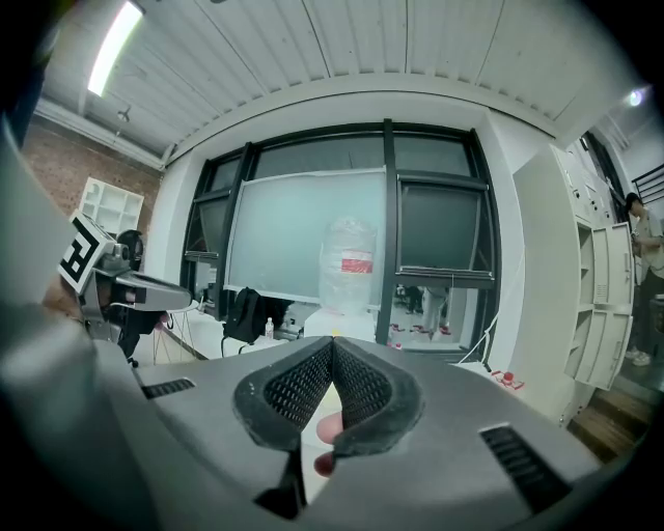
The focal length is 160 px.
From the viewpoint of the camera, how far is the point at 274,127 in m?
1.44

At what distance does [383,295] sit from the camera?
113.0 centimetres

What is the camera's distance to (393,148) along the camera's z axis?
1196mm

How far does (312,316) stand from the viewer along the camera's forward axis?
2.294ft

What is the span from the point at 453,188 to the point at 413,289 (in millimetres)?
963

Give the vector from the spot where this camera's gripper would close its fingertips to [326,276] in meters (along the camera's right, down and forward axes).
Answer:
(-0.022, 0.022, 0.600)

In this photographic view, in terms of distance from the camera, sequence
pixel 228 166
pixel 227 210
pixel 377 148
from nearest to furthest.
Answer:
1. pixel 377 148
2. pixel 227 210
3. pixel 228 166

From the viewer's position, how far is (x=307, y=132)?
149.5cm

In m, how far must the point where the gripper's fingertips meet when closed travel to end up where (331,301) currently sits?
0.59

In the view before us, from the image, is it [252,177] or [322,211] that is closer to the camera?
[322,211]

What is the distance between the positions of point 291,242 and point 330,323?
3.265ft

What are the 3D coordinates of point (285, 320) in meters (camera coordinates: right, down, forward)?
(-0.482, 0.628, 1.518)

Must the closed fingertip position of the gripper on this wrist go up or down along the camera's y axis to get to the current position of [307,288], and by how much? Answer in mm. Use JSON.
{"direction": "down", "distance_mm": 206}

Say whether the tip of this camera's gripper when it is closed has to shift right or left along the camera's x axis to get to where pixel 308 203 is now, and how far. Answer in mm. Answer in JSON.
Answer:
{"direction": "left", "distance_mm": 221}

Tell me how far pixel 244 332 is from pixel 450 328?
1.85 meters

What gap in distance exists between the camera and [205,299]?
177.5 centimetres

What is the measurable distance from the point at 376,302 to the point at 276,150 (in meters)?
2.06

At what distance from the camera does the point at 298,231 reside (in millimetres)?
1437

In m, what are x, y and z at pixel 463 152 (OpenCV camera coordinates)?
(1.355, -1.112, 1.160)

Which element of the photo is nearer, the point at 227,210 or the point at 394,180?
the point at 394,180

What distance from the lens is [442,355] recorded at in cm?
104.7

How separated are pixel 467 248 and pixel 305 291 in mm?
1494

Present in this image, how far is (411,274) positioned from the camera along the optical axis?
110.3 centimetres

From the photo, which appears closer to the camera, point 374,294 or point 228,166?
point 374,294

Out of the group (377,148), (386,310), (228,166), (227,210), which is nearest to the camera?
(386,310)

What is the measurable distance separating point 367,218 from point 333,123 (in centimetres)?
115.7

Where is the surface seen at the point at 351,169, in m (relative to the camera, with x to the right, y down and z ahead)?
(0.173, -0.851, 1.358)
